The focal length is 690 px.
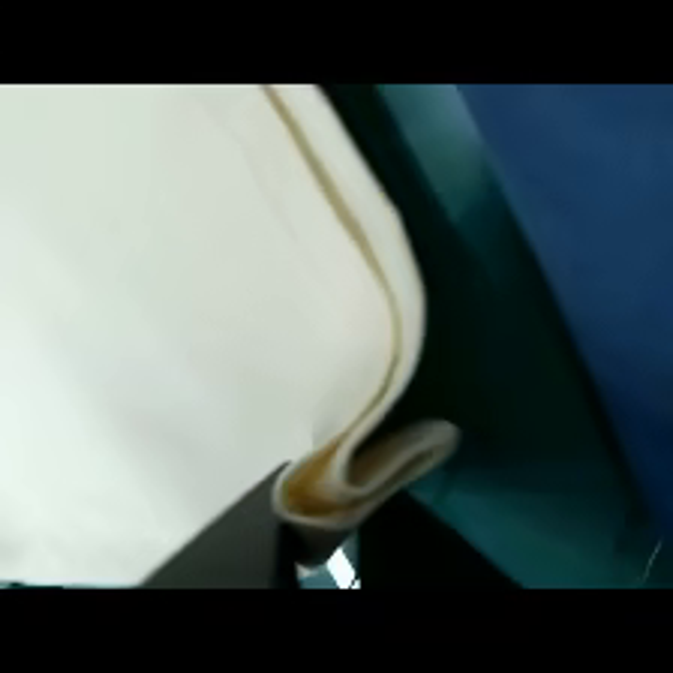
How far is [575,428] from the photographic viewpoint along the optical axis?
11.0 centimetres

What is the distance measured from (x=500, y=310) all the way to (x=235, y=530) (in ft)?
0.20

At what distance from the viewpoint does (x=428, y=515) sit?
0.13m

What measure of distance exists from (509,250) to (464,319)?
0.01 meters

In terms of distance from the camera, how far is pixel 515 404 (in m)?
0.11

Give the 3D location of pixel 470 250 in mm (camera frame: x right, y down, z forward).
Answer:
(25, -18, 99)

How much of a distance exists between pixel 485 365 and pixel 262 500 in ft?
0.18

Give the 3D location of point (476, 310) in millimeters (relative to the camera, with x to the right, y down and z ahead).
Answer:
(28, -10, 105)

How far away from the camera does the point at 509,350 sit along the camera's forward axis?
4.19 inches

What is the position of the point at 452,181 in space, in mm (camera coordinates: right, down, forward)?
(22, -26, 93)

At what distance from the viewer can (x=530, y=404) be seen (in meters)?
0.11

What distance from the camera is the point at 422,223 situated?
0.10 meters

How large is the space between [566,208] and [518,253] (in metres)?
0.01

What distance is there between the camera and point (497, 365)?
0.359 ft

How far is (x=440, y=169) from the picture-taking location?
0.304 ft

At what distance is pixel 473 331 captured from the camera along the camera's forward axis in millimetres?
108

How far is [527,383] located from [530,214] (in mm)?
31
